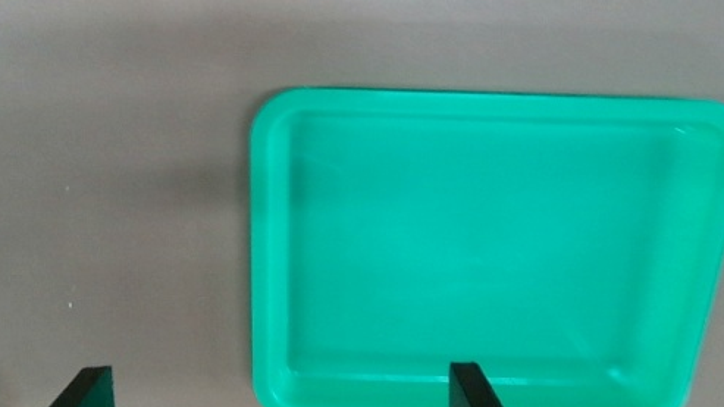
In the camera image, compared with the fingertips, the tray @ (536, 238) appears higher.
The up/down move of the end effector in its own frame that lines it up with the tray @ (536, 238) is 2.4 centimetres down.
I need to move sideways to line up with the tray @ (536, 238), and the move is 17.6 centimetres right.
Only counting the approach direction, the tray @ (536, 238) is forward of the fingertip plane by 25.8 centimetres.
